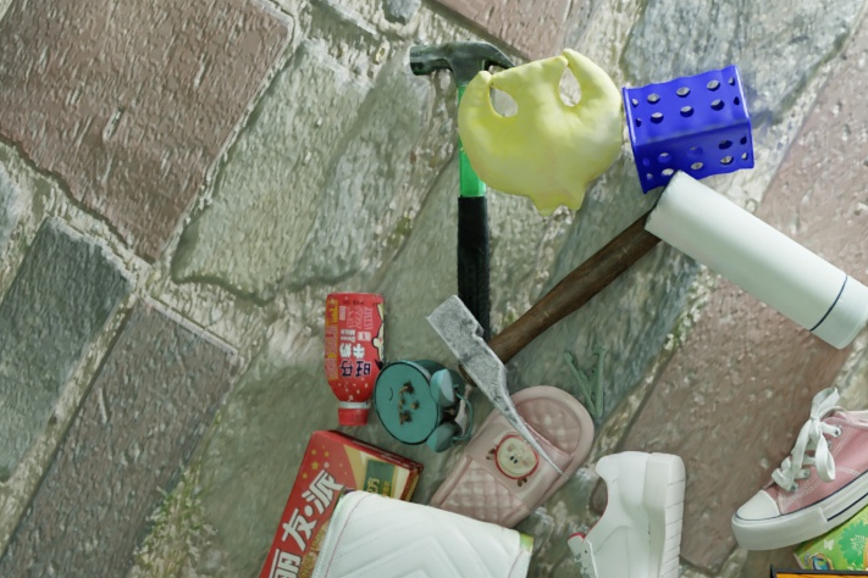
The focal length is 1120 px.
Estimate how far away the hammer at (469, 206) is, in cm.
116.7
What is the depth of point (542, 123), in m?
1.074
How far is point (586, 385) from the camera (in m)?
1.135
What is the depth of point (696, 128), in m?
1.054
